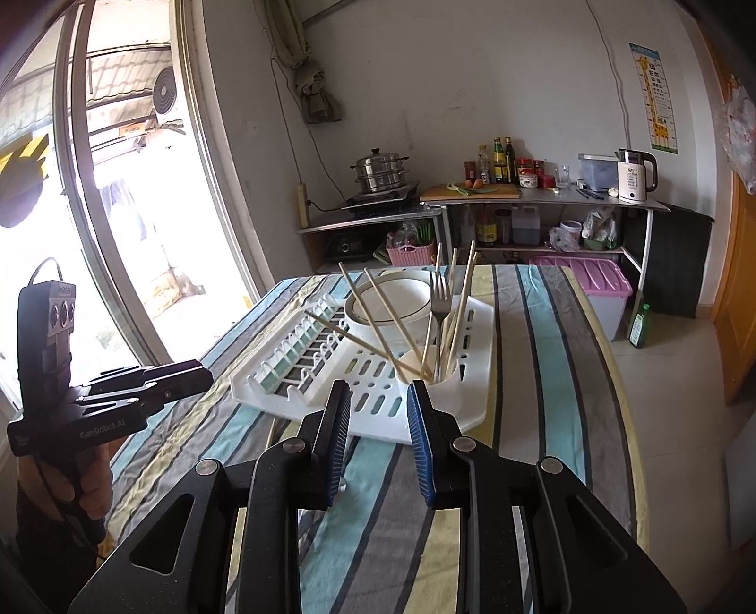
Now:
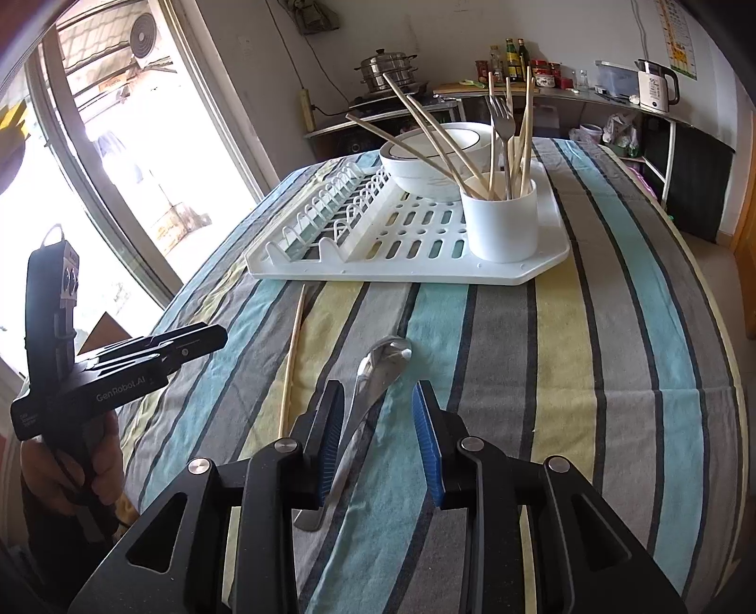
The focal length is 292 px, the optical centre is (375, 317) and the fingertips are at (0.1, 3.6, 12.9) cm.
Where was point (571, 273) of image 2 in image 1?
[486, 432]
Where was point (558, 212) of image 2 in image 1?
[492, 367]
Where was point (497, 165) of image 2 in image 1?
[432, 339]
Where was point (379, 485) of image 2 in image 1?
[312, 575]
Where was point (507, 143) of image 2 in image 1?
[442, 322]
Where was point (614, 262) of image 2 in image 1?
[533, 417]
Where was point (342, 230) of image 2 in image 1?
[306, 378]
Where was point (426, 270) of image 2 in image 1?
[367, 426]
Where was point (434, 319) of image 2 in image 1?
[365, 467]
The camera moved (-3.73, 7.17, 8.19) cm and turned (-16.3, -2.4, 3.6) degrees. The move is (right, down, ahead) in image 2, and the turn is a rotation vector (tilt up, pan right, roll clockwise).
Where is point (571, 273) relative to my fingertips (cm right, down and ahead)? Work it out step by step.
In image 1: (486, 432)
Lens distortion: too large to triangulate
Depth ~ 21.3 cm
Right of the camera ~ 17.3 cm
Down from the camera ~ -3.9 cm
From the fingertips = (right, down, depth) - fingertips = (17.3, -3.9, 21.3) - (0.1, 3.6, 12.9) = (17.2, -7.5, 8.4) cm
Between the fingers? no
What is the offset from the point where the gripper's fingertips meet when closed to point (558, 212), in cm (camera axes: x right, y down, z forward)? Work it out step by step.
In image 1: (492, 367)
Lens distortion: too large to triangulate
Depth ~ 24.0 cm
Right of the camera ~ 18.6 cm
Down from the camera ~ -10.7 cm
From the fingertips = (right, down, depth) - fingertips = (18.6, -10.7, 24.0) - (0.1, 3.6, 12.9) = (18.5, -14.3, 11.1) cm
Between the fingers? no
